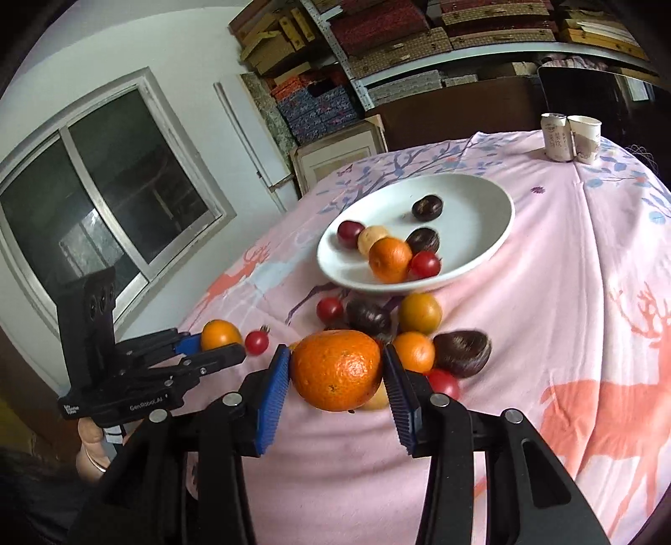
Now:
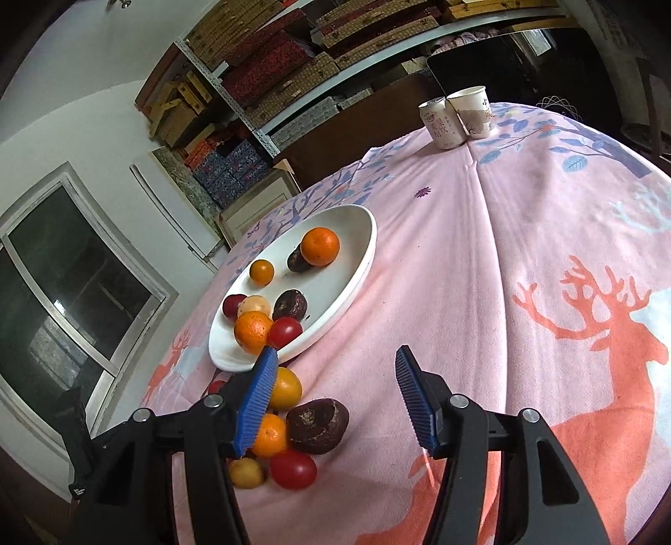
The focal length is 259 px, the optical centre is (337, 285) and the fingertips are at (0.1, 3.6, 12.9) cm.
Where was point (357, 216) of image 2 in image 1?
[487, 189]
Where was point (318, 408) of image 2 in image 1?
[470, 336]
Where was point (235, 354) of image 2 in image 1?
[350, 276]
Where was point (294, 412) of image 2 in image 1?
[442, 337]
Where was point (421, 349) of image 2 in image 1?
[546, 308]
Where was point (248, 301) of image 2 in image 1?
[374, 229]
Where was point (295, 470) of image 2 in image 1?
[445, 387]
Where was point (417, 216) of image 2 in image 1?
[536, 208]
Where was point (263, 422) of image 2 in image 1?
[411, 340]
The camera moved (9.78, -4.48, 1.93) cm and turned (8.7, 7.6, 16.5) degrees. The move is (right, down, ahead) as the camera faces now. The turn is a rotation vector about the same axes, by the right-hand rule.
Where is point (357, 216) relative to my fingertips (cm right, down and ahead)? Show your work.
In image 1: (487, 189)
Lens distortion: too large to triangulate
Estimated depth: about 30.7 cm
Right of the camera: about 2.4 cm
Down from the camera: about -8.4 cm
From the fingertips = (right, down, depth) - fingertips = (2.4, -8.4, 30.7) - (0.1, 3.6, 12.9) = (2.3, -12.0, 17.8) cm
Would the fingertips close on that exact spot? no
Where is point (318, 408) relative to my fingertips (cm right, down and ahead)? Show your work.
In image 1: (470, 336)
Lens distortion: too large to triangulate
Estimated depth: about 15.7 cm
Right of the camera: about -1.3 cm
Down from the camera: about 8.1 cm
From the fingertips = (right, down, depth) - fingertips = (-1.3, 8.1, 15.7) - (0.1, 3.6, 12.9) = (-1.4, 4.5, 2.8) cm
Would the fingertips close on that exact spot? no
